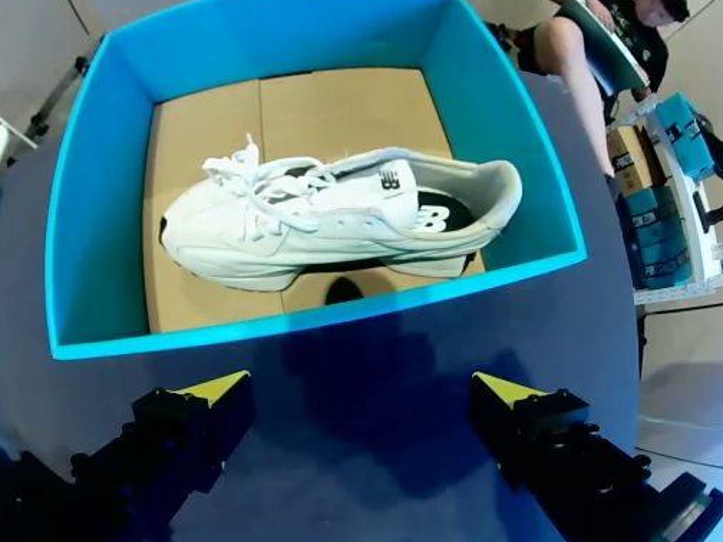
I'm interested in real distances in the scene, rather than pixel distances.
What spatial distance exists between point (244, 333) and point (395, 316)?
0.583 feet

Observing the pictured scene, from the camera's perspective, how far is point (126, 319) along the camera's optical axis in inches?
8.27

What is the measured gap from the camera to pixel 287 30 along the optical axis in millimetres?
237

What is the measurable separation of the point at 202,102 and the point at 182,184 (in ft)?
0.364

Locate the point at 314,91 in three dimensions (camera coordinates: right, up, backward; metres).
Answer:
(-0.055, 0.212, -0.308)

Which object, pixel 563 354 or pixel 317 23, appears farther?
pixel 563 354

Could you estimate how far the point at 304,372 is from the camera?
268 mm

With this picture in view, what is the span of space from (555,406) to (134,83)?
0.421 m

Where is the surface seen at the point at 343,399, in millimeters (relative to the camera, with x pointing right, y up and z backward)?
(-17, -122, -270)

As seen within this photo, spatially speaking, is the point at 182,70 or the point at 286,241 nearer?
the point at 286,241

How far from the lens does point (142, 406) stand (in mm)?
63

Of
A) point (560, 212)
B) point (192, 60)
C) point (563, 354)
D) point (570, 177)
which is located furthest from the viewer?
point (570, 177)

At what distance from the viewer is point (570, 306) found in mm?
325

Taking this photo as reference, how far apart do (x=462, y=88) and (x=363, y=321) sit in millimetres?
264

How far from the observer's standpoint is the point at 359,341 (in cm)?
28.0

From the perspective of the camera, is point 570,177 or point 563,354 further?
point 570,177

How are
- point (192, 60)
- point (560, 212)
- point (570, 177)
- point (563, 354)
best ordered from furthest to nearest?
point (570, 177) > point (563, 354) > point (192, 60) > point (560, 212)

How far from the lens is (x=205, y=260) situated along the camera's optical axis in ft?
0.694

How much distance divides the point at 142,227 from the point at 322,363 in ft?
0.774

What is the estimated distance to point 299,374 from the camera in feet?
0.876

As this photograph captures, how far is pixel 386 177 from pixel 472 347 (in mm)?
201

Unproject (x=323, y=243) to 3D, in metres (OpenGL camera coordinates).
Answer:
(-0.024, 0.018, -0.193)

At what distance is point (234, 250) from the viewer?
0.204 metres
